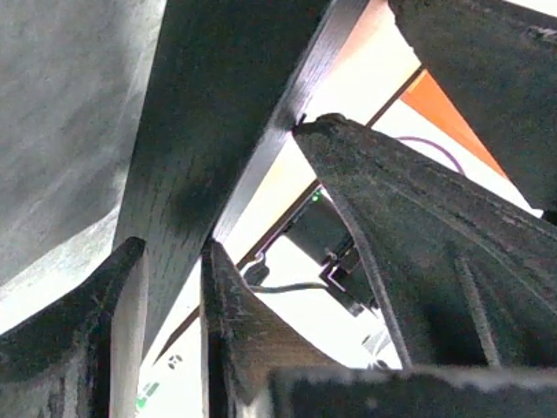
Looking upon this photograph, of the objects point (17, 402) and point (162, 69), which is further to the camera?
point (162, 69)

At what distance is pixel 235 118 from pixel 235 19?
0.020 metres

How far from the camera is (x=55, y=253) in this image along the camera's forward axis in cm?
13.6

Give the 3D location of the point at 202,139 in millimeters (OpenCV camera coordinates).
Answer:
(-15, -13, 112)

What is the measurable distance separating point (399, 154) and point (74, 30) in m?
0.063

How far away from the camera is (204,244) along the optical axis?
0.135 meters

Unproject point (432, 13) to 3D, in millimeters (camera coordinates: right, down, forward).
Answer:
(33, -43, 134)

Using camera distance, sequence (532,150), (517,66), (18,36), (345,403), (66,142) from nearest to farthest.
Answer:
1. (345,403)
2. (18,36)
3. (66,142)
4. (517,66)
5. (532,150)

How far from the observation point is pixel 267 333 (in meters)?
0.089

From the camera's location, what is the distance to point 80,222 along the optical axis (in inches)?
5.28

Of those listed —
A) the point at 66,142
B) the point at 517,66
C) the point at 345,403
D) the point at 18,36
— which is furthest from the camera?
the point at 517,66

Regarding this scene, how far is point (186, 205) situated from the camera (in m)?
0.131

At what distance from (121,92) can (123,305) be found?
3.8cm

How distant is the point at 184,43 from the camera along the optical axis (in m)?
0.098

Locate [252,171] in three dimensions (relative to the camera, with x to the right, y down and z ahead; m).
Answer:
(-0.005, -0.007, 0.116)

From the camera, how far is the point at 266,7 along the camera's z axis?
8.4cm

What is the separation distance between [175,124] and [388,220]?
0.048 meters

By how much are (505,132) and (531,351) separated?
0.180 feet

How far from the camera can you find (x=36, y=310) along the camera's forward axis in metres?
0.155

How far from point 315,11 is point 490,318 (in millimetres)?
74

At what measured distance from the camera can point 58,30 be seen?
0.242 feet

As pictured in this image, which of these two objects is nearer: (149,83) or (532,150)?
(149,83)

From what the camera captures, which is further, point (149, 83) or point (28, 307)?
point (28, 307)
